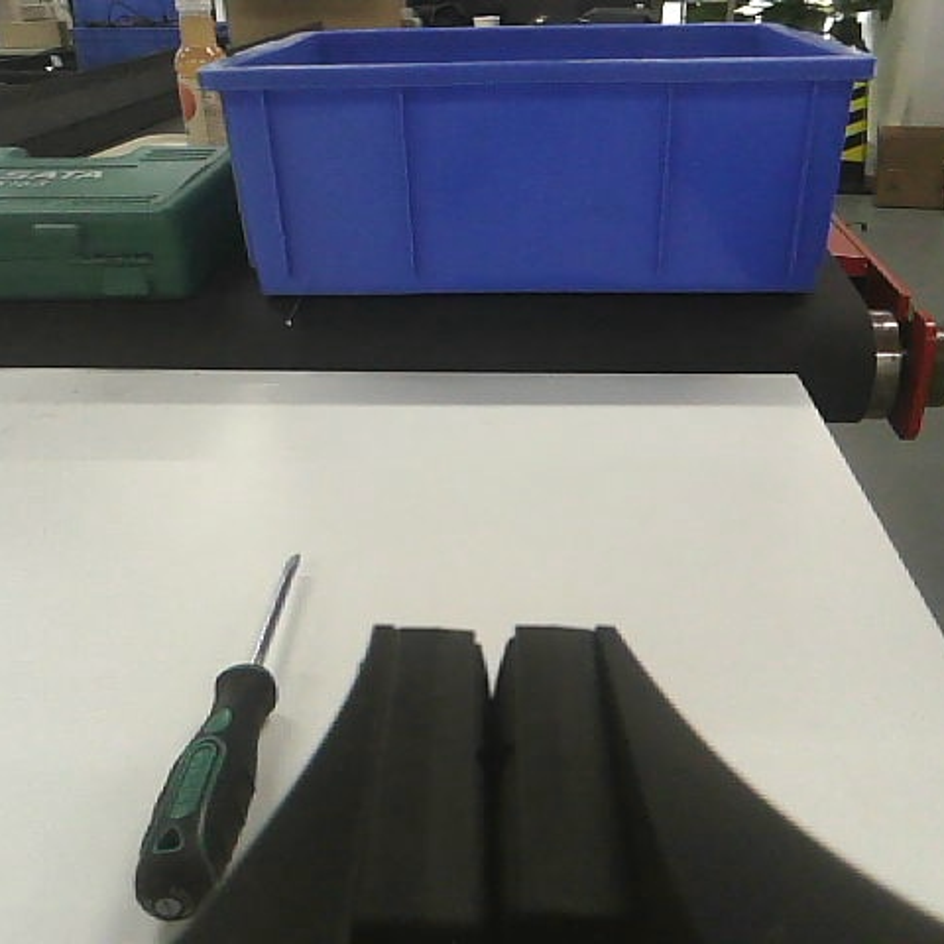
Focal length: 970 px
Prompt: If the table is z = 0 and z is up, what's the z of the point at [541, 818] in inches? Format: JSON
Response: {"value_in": 8.5}

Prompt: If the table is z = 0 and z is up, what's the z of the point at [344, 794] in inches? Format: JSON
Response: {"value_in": 8.5}

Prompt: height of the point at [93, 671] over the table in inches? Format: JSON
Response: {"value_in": 0.0}

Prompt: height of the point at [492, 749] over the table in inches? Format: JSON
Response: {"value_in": 8.4}

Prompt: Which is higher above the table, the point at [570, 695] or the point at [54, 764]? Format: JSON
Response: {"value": "point at [570, 695]"}

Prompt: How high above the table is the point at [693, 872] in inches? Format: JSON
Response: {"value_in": 8.7}

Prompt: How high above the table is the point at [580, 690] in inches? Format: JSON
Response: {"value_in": 8.4}

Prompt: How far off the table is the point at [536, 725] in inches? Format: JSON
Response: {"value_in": 8.4}

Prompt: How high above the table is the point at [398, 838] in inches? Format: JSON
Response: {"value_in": 8.6}

